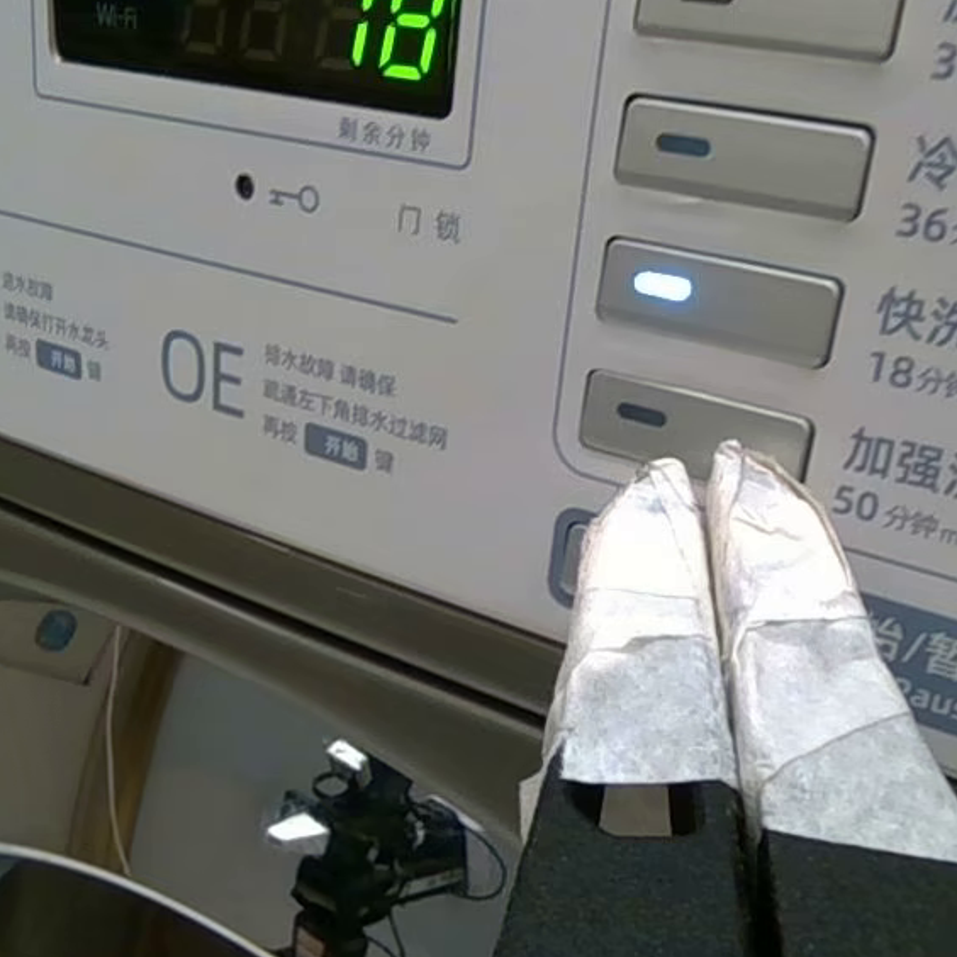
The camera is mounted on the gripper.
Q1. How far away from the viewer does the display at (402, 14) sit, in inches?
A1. 6.1 in

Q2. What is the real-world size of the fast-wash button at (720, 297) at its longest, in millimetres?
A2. 33 mm

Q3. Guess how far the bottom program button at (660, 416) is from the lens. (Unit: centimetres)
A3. 15.4 cm

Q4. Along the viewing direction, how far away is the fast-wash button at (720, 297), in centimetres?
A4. 14.6 cm

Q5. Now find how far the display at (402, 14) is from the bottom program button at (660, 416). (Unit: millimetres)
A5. 67 mm

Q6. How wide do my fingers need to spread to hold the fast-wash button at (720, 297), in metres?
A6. 0.011 m

